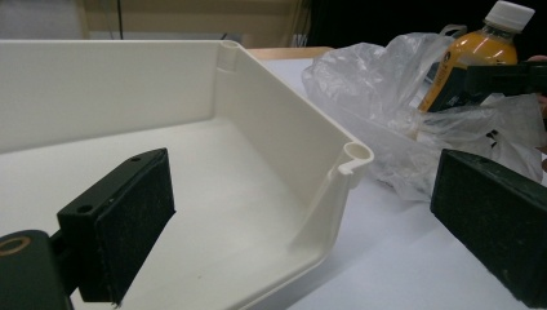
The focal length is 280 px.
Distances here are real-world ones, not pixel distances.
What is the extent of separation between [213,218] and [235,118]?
0.121 meters

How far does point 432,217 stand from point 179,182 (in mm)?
227

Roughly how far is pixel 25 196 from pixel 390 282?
264 millimetres

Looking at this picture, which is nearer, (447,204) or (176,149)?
(447,204)

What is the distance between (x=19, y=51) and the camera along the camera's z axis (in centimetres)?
19.2

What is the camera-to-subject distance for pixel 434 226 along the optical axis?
9.71 inches

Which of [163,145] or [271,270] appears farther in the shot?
[163,145]

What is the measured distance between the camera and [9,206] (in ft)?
0.615

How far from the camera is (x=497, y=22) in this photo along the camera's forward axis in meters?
0.243

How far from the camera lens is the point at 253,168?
25.7 centimetres

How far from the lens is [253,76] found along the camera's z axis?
25.7cm

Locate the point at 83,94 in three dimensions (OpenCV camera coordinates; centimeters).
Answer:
(-15.5, -4.9, 22.6)

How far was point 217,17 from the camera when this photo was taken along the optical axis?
153.5cm

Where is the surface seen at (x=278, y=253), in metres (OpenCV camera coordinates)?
(0.003, 0.069, 0.196)

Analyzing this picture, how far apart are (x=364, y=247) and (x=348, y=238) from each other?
0.013 metres

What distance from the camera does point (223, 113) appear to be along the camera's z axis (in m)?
0.302

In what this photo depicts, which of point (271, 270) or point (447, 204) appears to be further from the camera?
point (271, 270)
